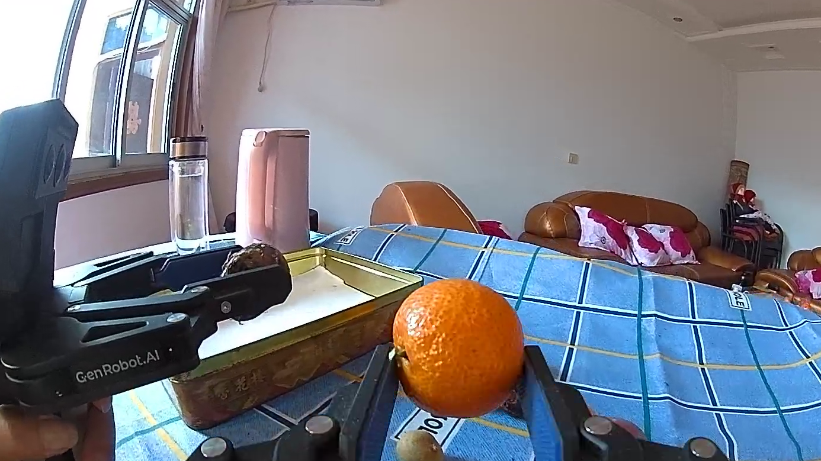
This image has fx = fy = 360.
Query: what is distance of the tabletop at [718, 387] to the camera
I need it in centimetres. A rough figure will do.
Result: 28 cm.
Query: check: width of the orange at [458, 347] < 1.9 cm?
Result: No.
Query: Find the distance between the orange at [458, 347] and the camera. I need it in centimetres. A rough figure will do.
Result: 10 cm.
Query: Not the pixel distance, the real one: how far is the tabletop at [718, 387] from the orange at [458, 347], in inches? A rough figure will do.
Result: 13 in.
